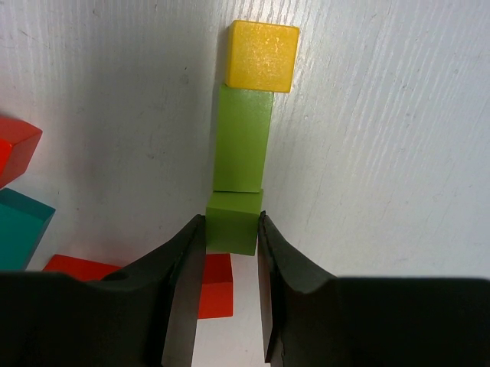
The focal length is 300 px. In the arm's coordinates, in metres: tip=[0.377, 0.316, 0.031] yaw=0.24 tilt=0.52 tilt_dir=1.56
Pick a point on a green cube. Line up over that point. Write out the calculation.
Green cube: at (26, 217)
Going straight down, the gripper lands at: (232, 221)
Gap right in the image ≈ -0.099 m
Gap up in the image ≈ 0.004 m
Image right, in the arm's axes = (cos(yaw), sin(yaw)) = (cos(0.24), sin(0.24)) = (0.971, 0.238)
Image up, in the arm's axes = (-sin(yaw), cos(yaw)) = (-0.238, 0.971)
Move = gap right * image right + gap up * image up = -0.099 * (0.971, 0.238) + 0.004 * (-0.238, 0.971) = (-0.097, -0.020) m
Target = tip + move = (0.377, 0.316) + (-0.097, -0.020) = (0.280, 0.296) m
Length of the move = sqrt((-0.097)^2 + (-0.020)^2) = 0.099 m
Lined up already (within 0.02 m)? 0.099 >= 0.02, so no
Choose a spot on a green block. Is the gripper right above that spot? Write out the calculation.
Green block: at (243, 110)
Going straight down, the gripper lands at: (232, 221)
Gap right in the image ≈ 0.006 m
Gap up in the image ≈ 0.054 m
Image right, in the arm's axes = (cos(yaw), sin(yaw)) = (cos(0.24), sin(0.24)) = (0.971, 0.238)
Image up, in the arm's axes = (-sin(yaw), cos(yaw)) = (-0.238, 0.971)
Move = gap right * image right + gap up * image up = 0.006 * (0.971, 0.238) + 0.054 * (-0.238, 0.971) = (-0.007, 0.054) m
Target = tip + move = (0.377, 0.316) + (-0.007, 0.054) = (0.370, 0.370) m
Length of the move = sqrt((-0.007)^2 + 0.054^2) = 0.054 m
Lined up (within 0.02 m)? 0.054 >= 0.02, so no
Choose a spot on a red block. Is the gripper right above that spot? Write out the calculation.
Red block: at (19, 137)
Going straight down, the gripper lands at: (232, 221)
Gap right in the image ≈ -0.089 m
Gap up in the image ≈ 0.044 m
Image right, in the arm's axes = (cos(yaw), sin(yaw)) = (cos(0.24), sin(0.24)) = (0.971, 0.238)
Image up, in the arm's axes = (-sin(yaw), cos(yaw)) = (-0.238, 0.971)
Move = gap right * image right + gap up * image up = -0.089 * (0.971, 0.238) + 0.044 * (-0.238, 0.971) = (-0.097, 0.022) m
Target = tip + move = (0.377, 0.316) + (-0.097, 0.022) = (0.280, 0.338) m
Length of the move = sqrt((-0.097)^2 + 0.022^2) = 0.099 m
Lined up (within 0.02 m)? 0.099 >= 0.02, so no
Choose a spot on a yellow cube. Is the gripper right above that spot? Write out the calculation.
Yellow cube: at (261, 47)
Going straight down, the gripper lands at: (232, 221)
Gap right in the image ≈ 0.012 m
Gap up in the image ≈ 0.078 m
Image right, in the arm's axes = (cos(yaw), sin(yaw)) = (cos(0.24), sin(0.24)) = (0.971, 0.238)
Image up, in the arm's axes = (-sin(yaw), cos(yaw)) = (-0.238, 0.971)
Move = gap right * image right + gap up * image up = 0.012 * (0.971, 0.238) + 0.078 * (-0.238, 0.971) = (-0.007, 0.079) m
Target = tip + move = (0.377, 0.316) + (-0.007, 0.079) = (0.370, 0.395) m
Length of the move = sqrt((-0.007)^2 + 0.079^2) = 0.079 m
Lined up (within 0.02 m)? 0.079 >= 0.02, so no
